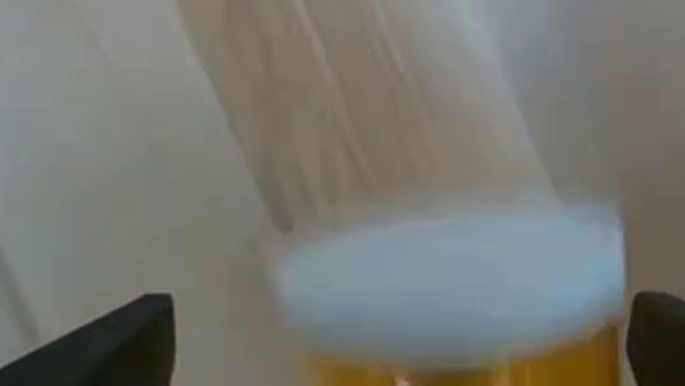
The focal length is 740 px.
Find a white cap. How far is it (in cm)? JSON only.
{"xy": [471, 288], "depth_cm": 11.2}
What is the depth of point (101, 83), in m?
0.118
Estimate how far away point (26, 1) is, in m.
0.117
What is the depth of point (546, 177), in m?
0.119
